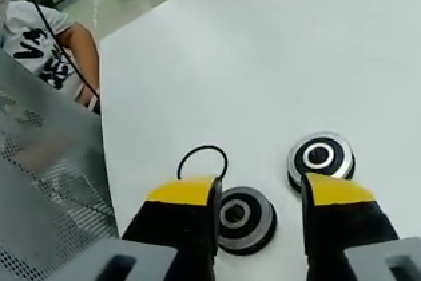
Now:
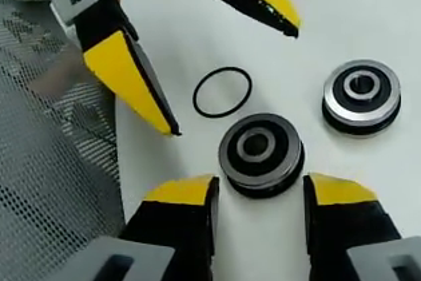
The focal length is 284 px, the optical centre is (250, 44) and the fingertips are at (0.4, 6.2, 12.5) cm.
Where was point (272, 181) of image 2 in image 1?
[251, 241]
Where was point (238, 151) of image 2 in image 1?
[221, 220]
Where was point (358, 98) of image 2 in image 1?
[316, 167]
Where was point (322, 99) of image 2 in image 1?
[287, 171]
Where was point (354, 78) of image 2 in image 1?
[311, 150]
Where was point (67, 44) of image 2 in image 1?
[48, 119]
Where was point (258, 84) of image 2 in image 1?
[233, 159]
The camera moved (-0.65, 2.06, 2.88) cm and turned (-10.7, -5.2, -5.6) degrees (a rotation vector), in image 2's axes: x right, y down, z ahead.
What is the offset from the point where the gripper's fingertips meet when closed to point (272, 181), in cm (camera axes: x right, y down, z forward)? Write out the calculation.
In image 1: (251, 241)
Lens distortion: too large to triangulate
Depth ≈ 11.7 cm
Right of the camera ≈ 1.0 cm
Down from the camera ≈ 6.2 cm
Offset = (right, down, depth) - fingertips = (1.0, 6.2, 11.7) - (0.4, 6.2, 12.5) = (0.6, 0.0, -0.8) cm
Would the fingertips close on that exact spot? yes
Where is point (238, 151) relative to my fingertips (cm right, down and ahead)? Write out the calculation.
In image 1: (221, 220)
Lens distortion: too large to triangulate
Depth ≈ 13.1 cm
Right of the camera ≈ -0.6 cm
Down from the camera ≈ 5.2 cm
Offset = (right, down, depth) - fingertips = (-0.6, 5.2, 13.1) - (0.4, 6.2, 12.5) = (-1.0, -1.0, 0.6) cm
Would the fingertips close on that exact spot? maybe
